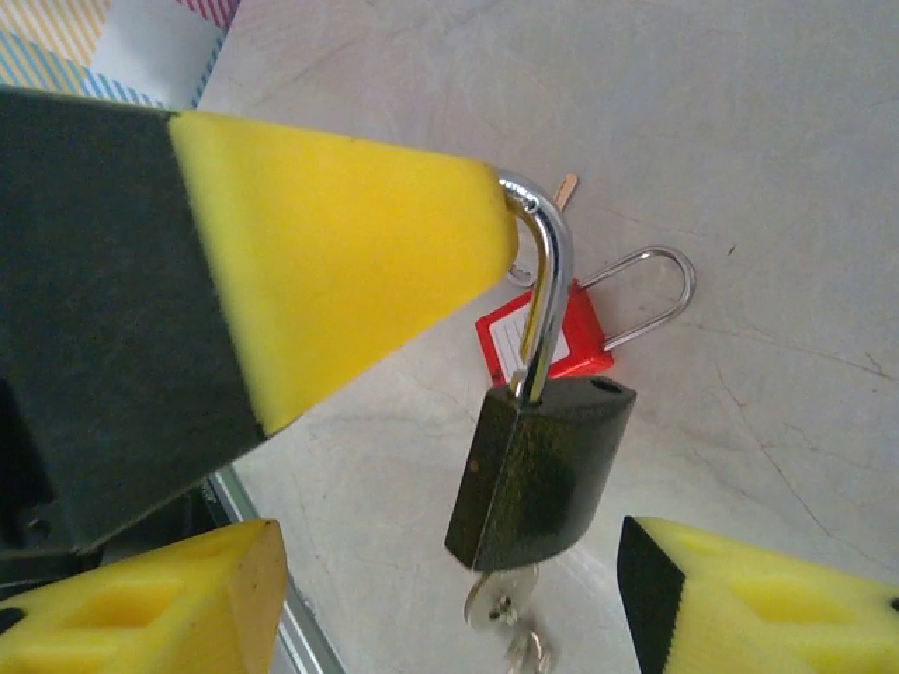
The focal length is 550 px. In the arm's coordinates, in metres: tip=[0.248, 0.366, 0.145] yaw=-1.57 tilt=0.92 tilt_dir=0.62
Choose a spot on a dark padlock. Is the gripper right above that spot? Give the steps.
Dark padlock: at (548, 435)
Going straight down, the gripper lands at: (451, 547)
Offset right in the image ~ 0.020 m
Offset up in the image ~ 0.018 m
Image right, in the arm's axes = (cos(yaw), sin(yaw)) = (cos(-1.57), sin(-1.57)) = (0.001, -1.000)
Image up, in the arm's axes = (-sin(yaw), cos(yaw)) = (1.000, 0.001)
Move = offset right * image right + offset up * image up = 0.020 * (0.001, -1.000) + 0.018 * (1.000, 0.001) = (0.018, -0.020) m
Target = tip + move = (0.248, 0.366) + (0.018, -0.020) = (0.266, 0.346) m
Length of the move = sqrt(0.018**2 + (-0.020)**2) = 0.027 m
Lined up (within 0.02 m)? 0.027 >= 0.02, so no
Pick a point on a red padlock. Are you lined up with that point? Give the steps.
Red padlock: at (582, 350)
Going straight down, the gripper lands at: (451, 547)
Offset right in the image ~ -0.023 m, ignoring height (the point only appears right of the landing spot because of the viewpoint)
Offset up in the image ~ 0.057 m
Image right, in the arm's axes = (cos(yaw), sin(yaw)) = (cos(-1.57), sin(-1.57)) = (0.001, -1.000)
Image up, in the arm's axes = (-sin(yaw), cos(yaw)) = (1.000, 0.001)
Move = offset right * image right + offset up * image up = -0.023 * (0.001, -1.000) + 0.057 * (1.000, 0.001) = (0.057, 0.023) m
Target = tip + move = (0.248, 0.366) + (0.057, 0.023) = (0.305, 0.389) m
Length of the move = sqrt(0.057**2 + 0.023**2) = 0.061 m
Lined up (within 0.02 m)? 0.061 >= 0.02, so no
